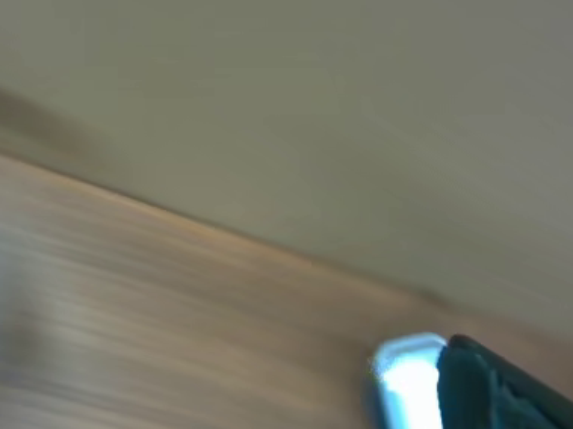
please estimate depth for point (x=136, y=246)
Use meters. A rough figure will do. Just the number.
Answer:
0.55
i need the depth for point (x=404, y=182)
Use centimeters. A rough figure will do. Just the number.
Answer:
49
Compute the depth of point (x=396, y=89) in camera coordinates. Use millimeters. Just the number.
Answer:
408
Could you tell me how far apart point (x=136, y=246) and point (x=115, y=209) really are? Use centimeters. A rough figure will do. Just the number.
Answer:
6
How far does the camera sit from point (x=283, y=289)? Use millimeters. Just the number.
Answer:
585
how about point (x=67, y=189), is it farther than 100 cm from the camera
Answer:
No
